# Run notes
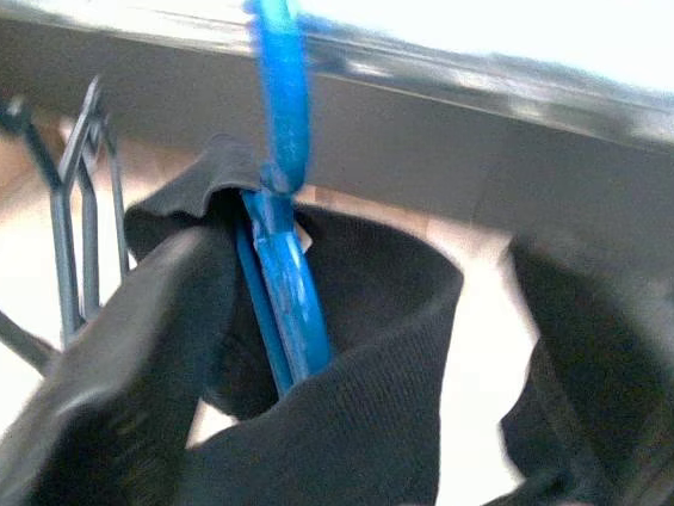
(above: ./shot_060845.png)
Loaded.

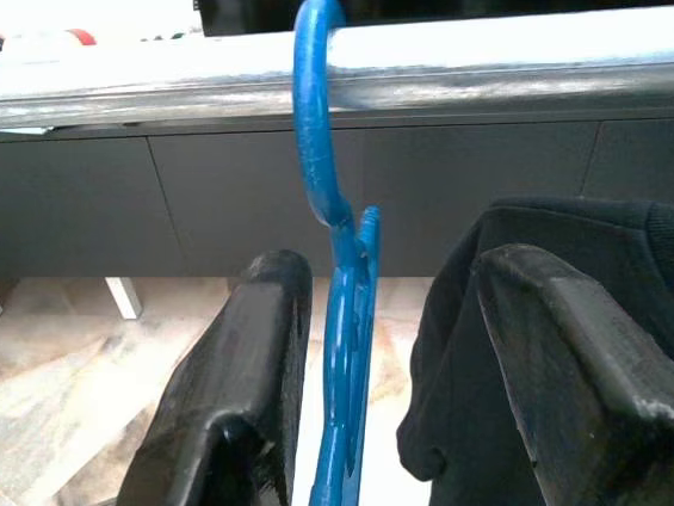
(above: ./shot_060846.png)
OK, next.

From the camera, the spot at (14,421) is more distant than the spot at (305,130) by 0.942 m.
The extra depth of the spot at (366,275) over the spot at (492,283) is 0.061 m.
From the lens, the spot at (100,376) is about 1.145 m away.
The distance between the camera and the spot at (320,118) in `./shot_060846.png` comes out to 0.103 m.
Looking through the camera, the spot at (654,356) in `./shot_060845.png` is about 0.062 m away.
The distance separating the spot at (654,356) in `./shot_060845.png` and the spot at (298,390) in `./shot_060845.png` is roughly 0.056 m.
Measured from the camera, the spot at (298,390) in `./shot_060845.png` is 0.090 m away.
